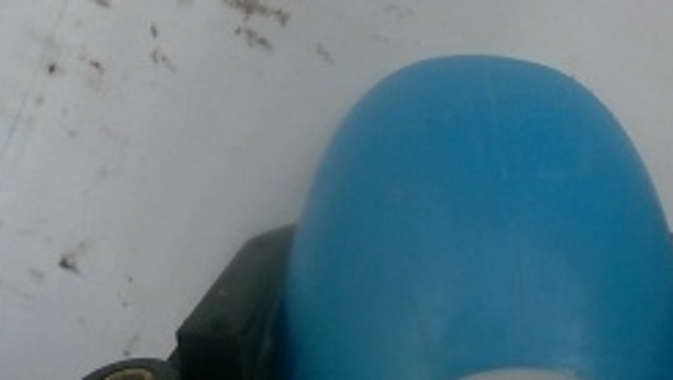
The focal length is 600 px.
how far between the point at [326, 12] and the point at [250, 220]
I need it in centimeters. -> 8.6cm
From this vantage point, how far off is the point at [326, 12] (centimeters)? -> 23.3cm
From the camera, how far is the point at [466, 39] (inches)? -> 9.0in
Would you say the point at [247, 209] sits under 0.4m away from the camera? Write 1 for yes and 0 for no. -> 1
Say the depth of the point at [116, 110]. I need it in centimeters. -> 24.4cm
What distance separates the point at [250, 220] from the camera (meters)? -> 0.243m
